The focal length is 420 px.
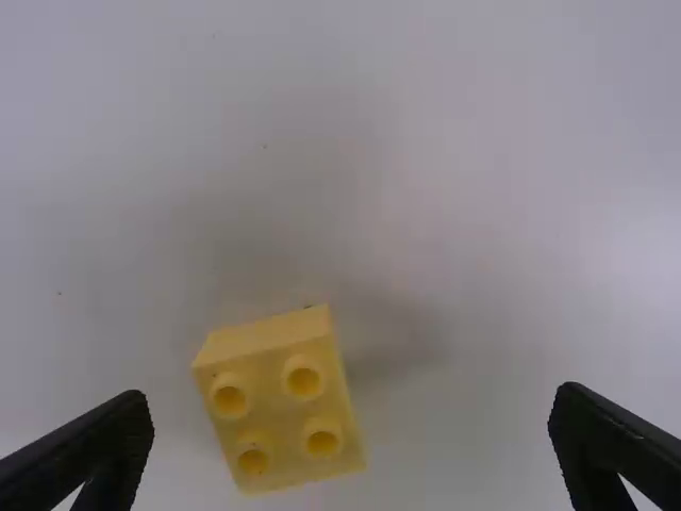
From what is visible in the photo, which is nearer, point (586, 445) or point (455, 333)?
point (586, 445)

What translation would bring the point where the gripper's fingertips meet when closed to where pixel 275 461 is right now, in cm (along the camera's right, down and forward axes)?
(-1.8, 1.2, 0.0)

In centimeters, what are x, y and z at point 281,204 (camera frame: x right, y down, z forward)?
(-1.7, -1.3, 10.2)

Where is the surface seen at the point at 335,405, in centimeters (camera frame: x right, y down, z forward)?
(-0.3, 3.3, 9.3)

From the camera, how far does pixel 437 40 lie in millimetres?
97

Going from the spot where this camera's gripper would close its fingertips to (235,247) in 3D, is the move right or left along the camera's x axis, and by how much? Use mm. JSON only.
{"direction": "left", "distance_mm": 29}

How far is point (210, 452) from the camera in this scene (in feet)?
0.389

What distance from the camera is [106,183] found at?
98mm

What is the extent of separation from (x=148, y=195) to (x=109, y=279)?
0.079 ft

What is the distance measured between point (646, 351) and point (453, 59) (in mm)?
100

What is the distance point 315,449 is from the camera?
95 mm

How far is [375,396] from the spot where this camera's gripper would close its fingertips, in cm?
2.4

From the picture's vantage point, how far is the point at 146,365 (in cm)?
11.0

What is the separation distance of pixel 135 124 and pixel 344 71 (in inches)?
1.97

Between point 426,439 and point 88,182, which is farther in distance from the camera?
point 426,439

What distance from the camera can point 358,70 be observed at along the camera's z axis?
3.84 inches

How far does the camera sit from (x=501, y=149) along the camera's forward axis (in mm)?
105

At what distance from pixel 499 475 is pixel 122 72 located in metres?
0.151

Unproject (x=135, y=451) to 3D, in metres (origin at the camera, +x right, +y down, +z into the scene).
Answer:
(-0.046, 0.041, 0.088)

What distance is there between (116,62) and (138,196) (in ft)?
0.098

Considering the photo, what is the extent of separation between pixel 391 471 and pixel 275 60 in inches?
4.63

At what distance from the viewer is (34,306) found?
4.08 inches

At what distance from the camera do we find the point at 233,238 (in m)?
0.103

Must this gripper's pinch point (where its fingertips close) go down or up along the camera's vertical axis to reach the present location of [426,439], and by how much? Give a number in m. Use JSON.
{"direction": "down", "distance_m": 0.019}

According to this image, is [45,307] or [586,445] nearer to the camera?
[586,445]
